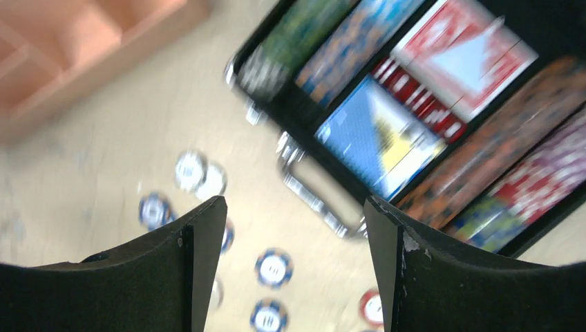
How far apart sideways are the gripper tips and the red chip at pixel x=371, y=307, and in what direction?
I'd say 75 mm to the right.
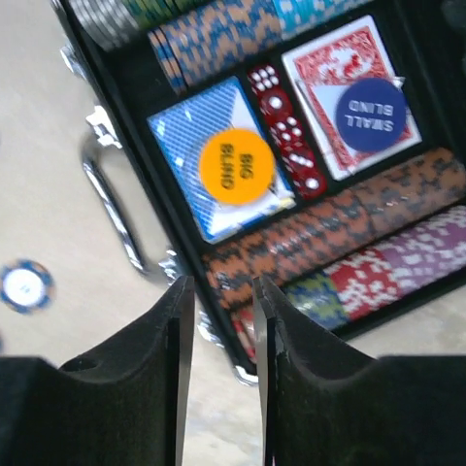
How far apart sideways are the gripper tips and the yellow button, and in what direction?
I'd say 7 mm to the right.
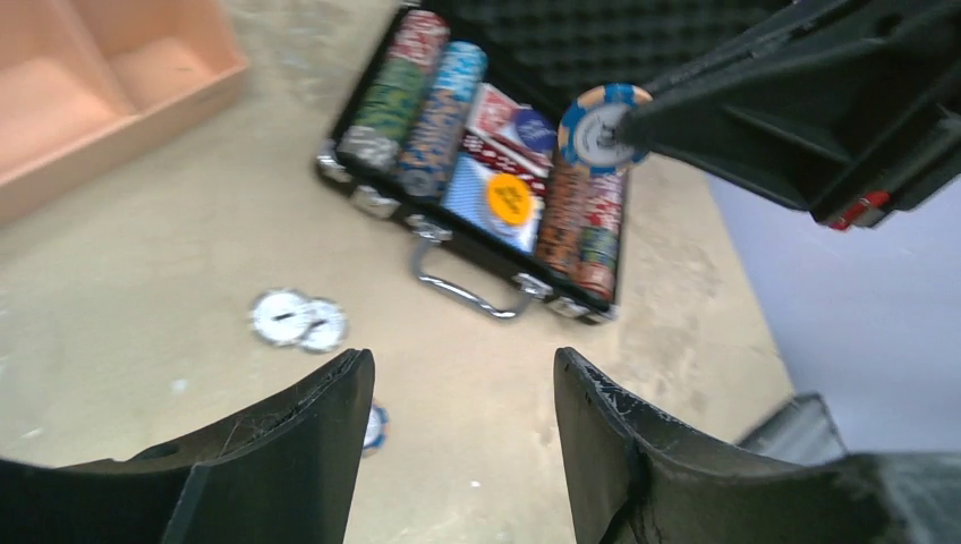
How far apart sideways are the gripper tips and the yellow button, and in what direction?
I'd say 27 mm to the right.
